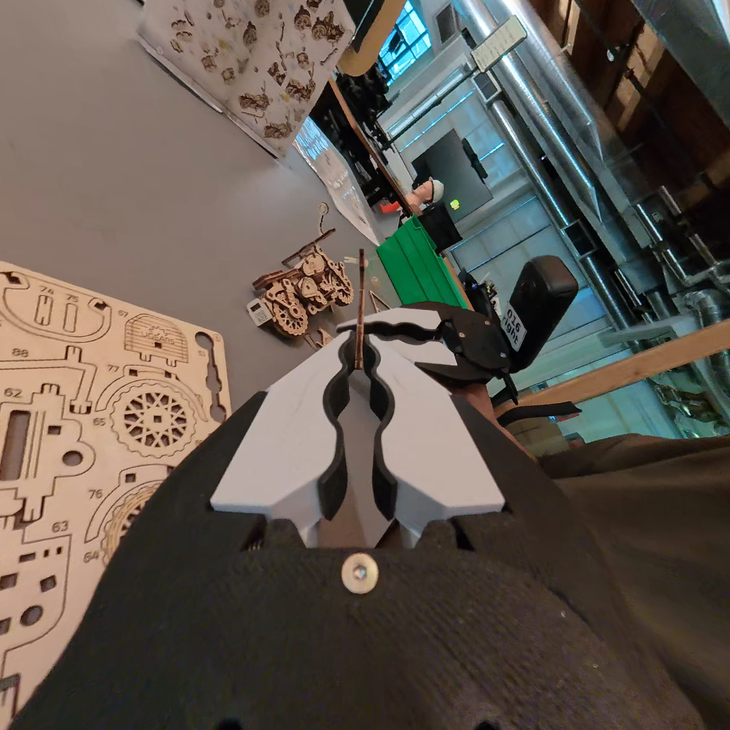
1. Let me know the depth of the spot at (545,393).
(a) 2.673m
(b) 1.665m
a
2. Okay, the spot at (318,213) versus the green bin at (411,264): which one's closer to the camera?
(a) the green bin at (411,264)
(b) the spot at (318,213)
b
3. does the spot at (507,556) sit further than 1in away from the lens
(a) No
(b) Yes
b
